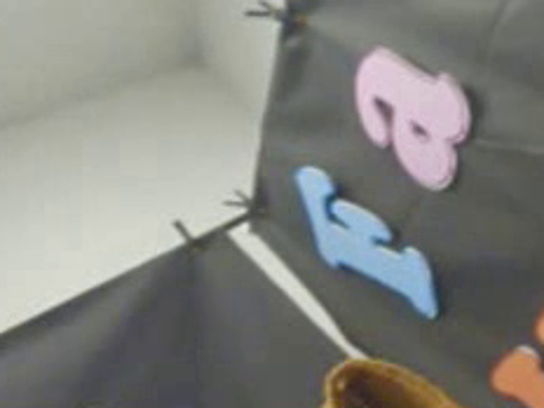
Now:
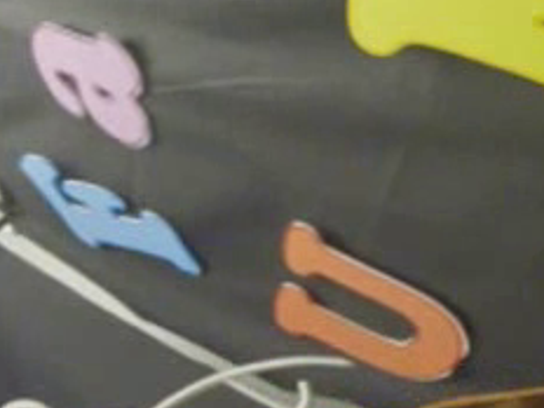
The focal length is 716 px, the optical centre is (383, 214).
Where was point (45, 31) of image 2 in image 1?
[379, 57]
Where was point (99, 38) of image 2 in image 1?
[439, 79]
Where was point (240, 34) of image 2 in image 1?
out of view
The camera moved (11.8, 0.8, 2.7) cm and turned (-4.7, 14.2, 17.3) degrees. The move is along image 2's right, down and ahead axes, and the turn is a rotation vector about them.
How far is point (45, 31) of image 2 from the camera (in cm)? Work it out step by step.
In image 1: (379, 57)
Lens distortion: too large to triangulate
Depth by eye ≈ 79.7 cm
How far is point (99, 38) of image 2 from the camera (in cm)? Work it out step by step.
In image 1: (439, 79)
Lens distortion: too large to triangulate
Depth by eye ≈ 76.7 cm
